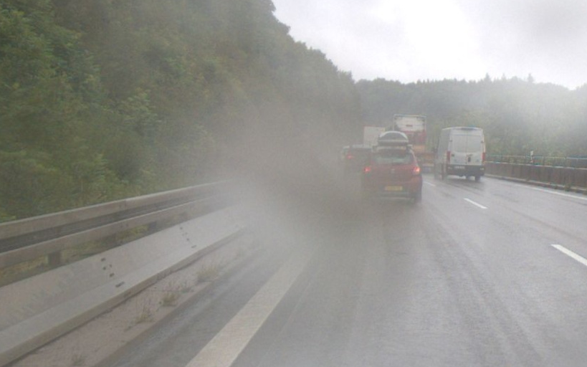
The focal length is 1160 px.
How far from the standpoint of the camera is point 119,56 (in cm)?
3605

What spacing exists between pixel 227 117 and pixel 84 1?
576 inches

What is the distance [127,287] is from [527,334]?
12.3 feet

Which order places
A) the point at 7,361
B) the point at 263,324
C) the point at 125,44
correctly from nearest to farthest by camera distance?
the point at 7,361 → the point at 263,324 → the point at 125,44

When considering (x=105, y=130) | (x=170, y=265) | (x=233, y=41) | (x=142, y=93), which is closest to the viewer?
(x=170, y=265)

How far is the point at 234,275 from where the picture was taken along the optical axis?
44.9 ft

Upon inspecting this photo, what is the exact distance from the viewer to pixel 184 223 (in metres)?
15.1

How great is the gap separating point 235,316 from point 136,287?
1.17 m

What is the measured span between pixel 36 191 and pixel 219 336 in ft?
20.7

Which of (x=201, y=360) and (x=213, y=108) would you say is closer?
(x=201, y=360)

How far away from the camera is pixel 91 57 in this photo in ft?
99.6

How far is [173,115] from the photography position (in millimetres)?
37629

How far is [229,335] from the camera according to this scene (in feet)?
32.0

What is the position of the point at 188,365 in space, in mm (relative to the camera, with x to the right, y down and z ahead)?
(-721, 1216, 8316)

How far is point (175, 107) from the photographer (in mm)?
38314

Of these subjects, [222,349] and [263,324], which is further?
[263,324]

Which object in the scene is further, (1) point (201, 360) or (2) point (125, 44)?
(2) point (125, 44)

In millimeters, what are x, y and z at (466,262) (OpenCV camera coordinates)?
(2363, 1033, 15685)

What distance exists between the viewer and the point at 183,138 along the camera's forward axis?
33.7m

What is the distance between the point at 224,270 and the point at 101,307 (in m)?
3.44

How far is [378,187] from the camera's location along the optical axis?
1250 inches

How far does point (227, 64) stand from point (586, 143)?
20.5 m

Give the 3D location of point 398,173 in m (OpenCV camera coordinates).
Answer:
(2.89, -0.24, 31.71)
